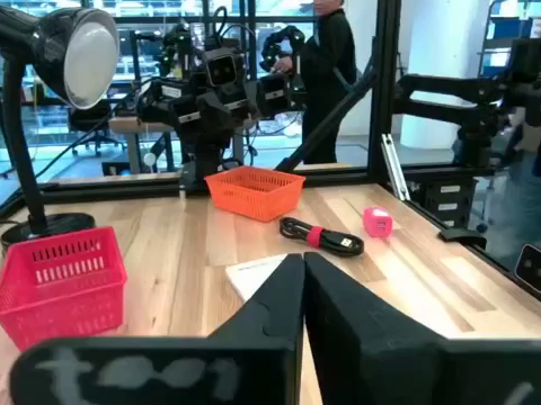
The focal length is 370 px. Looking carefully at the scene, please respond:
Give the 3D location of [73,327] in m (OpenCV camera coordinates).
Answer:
(-0.187, 0.120, 0.344)

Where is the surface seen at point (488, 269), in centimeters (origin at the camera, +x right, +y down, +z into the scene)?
(28.0, 8.6, 46.3)

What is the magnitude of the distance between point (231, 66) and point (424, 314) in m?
0.454

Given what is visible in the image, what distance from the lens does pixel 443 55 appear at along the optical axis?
3939 millimetres

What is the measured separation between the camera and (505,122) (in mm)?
811

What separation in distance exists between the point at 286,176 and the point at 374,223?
208 mm

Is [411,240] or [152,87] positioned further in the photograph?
[152,87]

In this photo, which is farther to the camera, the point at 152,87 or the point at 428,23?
the point at 428,23

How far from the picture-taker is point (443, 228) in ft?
1.894

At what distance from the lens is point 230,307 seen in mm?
401

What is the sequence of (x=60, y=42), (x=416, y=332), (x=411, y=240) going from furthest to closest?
1. (x=411, y=240)
2. (x=60, y=42)
3. (x=416, y=332)

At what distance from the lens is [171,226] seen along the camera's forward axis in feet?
2.011

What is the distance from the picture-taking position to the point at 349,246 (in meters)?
0.496

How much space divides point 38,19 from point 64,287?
32.7 centimetres

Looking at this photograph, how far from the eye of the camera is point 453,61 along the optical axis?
3959 millimetres

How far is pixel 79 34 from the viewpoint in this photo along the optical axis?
443mm

